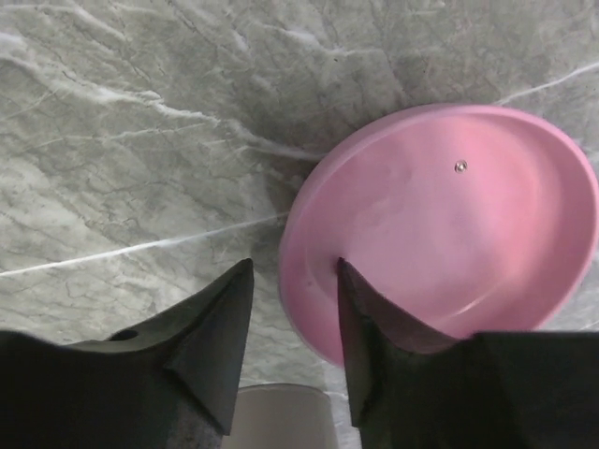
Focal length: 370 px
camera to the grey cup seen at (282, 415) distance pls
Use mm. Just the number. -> 223
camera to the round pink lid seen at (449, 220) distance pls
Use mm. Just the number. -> 145
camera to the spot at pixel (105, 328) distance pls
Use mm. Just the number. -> 172
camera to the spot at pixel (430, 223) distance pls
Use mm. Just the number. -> 145
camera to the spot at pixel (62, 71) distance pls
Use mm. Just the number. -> 97
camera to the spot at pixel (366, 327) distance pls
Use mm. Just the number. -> 81
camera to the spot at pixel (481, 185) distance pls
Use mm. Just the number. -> 138
